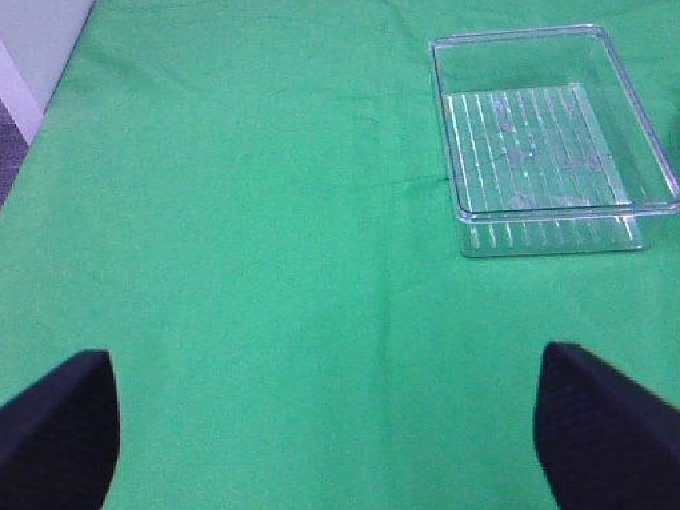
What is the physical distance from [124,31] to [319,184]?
295 mm

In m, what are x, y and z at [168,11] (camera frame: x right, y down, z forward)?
(-0.173, -0.246, 0.650)

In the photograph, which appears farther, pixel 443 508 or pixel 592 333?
pixel 592 333

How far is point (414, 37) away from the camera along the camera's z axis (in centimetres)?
59.5

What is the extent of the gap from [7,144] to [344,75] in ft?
4.74

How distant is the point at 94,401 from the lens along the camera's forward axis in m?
0.11

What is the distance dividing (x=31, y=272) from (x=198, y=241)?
11.6cm

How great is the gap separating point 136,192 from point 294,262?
14.4 cm

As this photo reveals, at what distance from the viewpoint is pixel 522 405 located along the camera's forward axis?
0.38 metres

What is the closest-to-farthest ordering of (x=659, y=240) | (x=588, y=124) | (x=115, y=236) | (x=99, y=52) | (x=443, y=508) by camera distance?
1. (x=443, y=508)
2. (x=659, y=240)
3. (x=115, y=236)
4. (x=588, y=124)
5. (x=99, y=52)

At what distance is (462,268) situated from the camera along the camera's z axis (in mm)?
434

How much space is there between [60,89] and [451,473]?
465mm

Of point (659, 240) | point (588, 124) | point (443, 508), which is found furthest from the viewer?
point (588, 124)

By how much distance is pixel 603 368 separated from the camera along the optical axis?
0.11 meters

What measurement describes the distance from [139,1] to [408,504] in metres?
0.56

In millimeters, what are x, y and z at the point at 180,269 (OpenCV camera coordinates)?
(-109, 10, 448)

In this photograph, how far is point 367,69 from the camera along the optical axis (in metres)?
0.57

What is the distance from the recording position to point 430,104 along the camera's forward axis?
0.54 metres

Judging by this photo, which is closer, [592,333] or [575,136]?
[592,333]

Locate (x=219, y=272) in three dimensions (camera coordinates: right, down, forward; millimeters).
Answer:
(-82, 12, 445)

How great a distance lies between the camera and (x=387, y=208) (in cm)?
47.0

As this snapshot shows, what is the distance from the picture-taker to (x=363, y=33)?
1.978 ft
